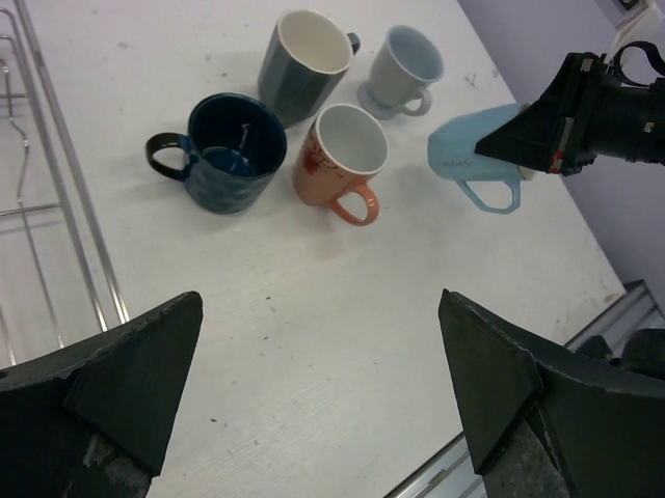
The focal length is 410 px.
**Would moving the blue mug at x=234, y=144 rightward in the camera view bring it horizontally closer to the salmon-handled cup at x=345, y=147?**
yes

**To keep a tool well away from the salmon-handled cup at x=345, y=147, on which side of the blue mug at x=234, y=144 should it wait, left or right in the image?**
left

